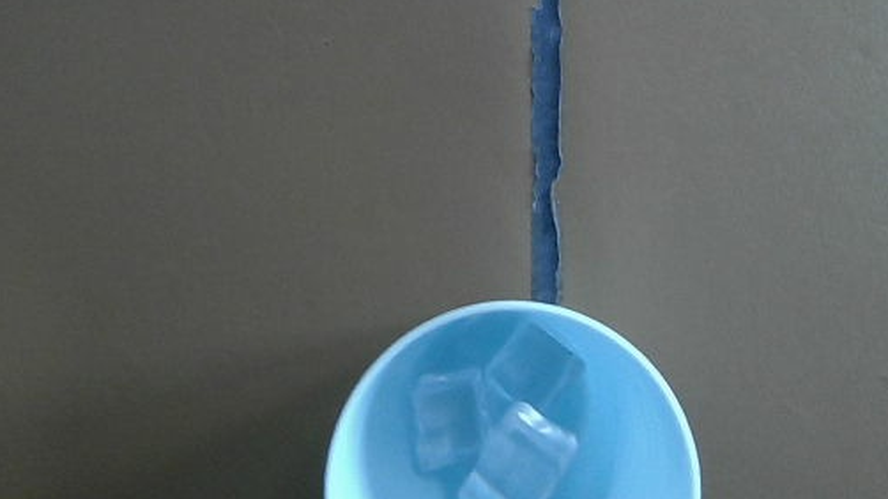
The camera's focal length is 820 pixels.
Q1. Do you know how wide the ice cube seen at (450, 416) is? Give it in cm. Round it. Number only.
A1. 2

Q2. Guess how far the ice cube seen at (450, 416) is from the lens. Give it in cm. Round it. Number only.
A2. 24

